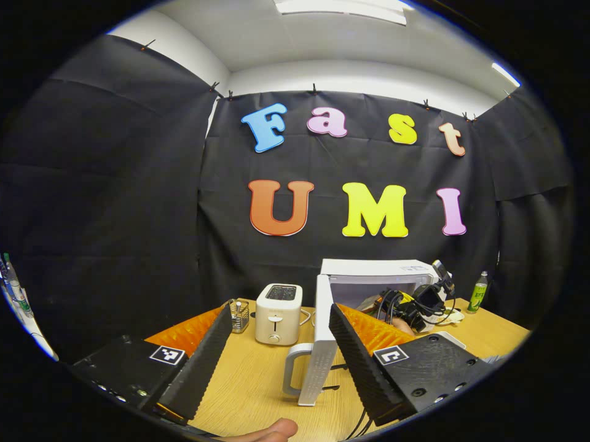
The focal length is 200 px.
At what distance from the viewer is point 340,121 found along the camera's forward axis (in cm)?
92.0

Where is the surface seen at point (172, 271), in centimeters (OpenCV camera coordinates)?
(-51.0, 23.7, 68.2)

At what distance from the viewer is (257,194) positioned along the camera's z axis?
89.0 centimetres

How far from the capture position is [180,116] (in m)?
0.70

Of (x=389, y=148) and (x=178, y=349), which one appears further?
(x=389, y=148)

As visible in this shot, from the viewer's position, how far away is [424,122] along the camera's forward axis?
868 mm

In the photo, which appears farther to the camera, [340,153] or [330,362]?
[340,153]

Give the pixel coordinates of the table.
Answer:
[257, 381]

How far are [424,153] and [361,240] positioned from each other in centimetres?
67.2

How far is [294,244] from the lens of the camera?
2.853 ft

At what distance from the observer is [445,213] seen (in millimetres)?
797

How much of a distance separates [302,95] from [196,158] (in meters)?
0.74

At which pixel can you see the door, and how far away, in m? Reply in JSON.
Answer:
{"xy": [318, 344], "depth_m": 0.188}

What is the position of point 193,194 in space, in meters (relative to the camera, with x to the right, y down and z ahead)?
(-0.455, -0.136, 0.797)

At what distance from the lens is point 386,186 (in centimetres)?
88.9

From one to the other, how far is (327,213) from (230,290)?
0.62 meters

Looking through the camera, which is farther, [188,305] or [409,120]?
[409,120]

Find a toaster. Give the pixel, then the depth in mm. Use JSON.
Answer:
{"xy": [278, 305], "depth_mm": 448}

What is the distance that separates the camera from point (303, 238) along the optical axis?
87.6 cm

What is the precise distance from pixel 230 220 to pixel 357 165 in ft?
2.24
